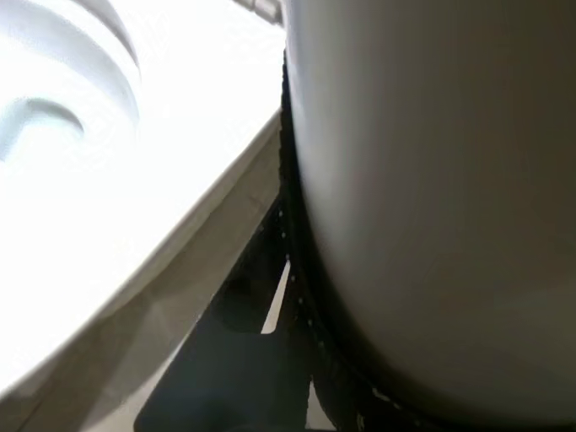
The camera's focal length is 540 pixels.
Estimate how far from the lens point 247,36 is. Tell me briefly.
45.7 cm from the camera.
Estimate how far from the lens point 141,193 is. Tell me briefly.
42.6 cm from the camera.
Estimate how far from the lens point 248,75 is. Tell me briefly.
45.1 cm from the camera.
